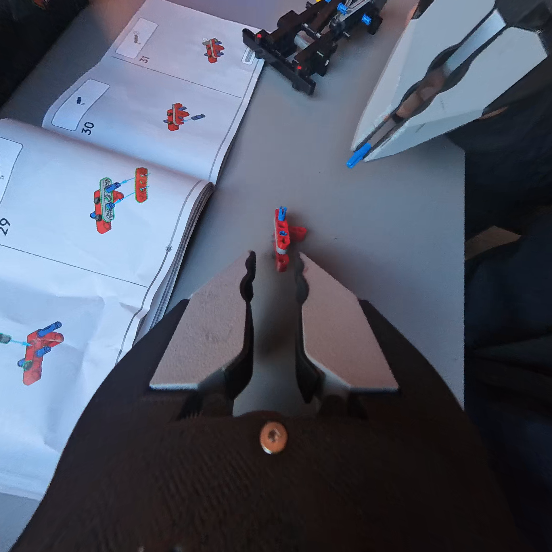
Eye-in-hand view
The distance between the camera and the grey table seen at (373, 254) comes out to 181 mm.
The camera depth at the blue pin seen at (358, 155) is 133 mm.
Judging by eye, point (352, 19) is 227 mm from the camera.
Comparing point (343, 86) and the red sub-assembly seen at (283, 239), the smaller distance from the camera belongs to the red sub-assembly seen at (283, 239).
In this image, the depth of point (291, 163) is roughly 195 mm.
The distance from the camera to point (7, 25) is 161 mm.
The distance from the camera to point (285, 310) is 157 mm.
The distance from the camera to point (386, 7) exceeds that to point (120, 219) by 153 mm.
